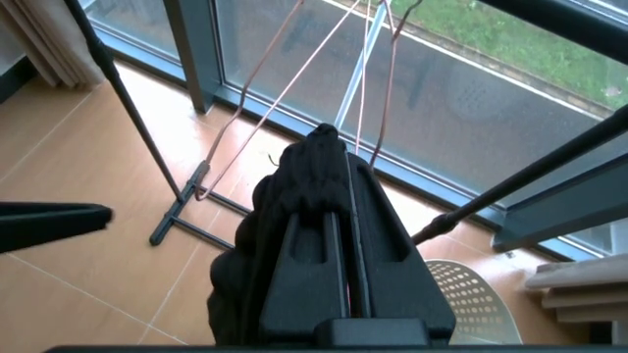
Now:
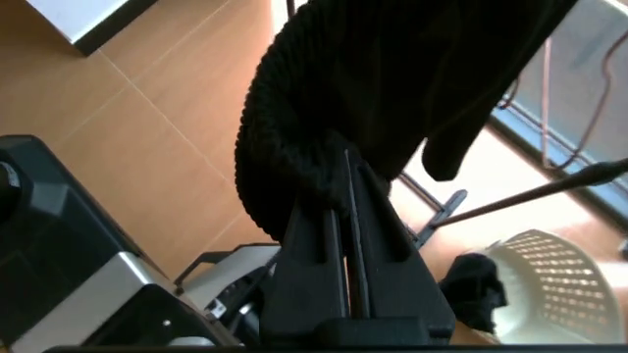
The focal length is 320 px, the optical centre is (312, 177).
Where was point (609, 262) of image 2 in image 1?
[487, 259]
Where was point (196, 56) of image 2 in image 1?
[45, 174]
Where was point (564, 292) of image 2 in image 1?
[466, 303]
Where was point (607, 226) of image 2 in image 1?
[476, 229]
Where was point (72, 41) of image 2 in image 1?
out of view
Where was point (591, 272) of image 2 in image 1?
[477, 280]
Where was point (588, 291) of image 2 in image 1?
[481, 297]
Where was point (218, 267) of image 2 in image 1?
out of view
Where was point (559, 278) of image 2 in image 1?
[458, 292]
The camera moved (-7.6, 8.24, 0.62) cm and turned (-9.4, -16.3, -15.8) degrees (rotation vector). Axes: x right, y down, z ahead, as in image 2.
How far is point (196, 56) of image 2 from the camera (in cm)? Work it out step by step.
In image 1: (45, 174)
Lens distortion: small
Without the rotation = (45, 174) rotated by (9.4, 16.3, 15.8) degrees = (182, 74)
Disparity in y = 74 - 56 = 18 px
Pixels from centre = 74 - 177 = -103 px
Depth = (focal length * move down - pixels from centre * move ahead) / disparity = (320 * 8.24 - (-103) * 0.62) / 18 = (2636.8 - (-63.86)) / 18 = 2700.66 / 18 = 150.0 cm
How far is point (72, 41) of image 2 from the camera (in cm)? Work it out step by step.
In image 1: out of view, so can't triangulate
Estimated depth ≈ 139.9 cm
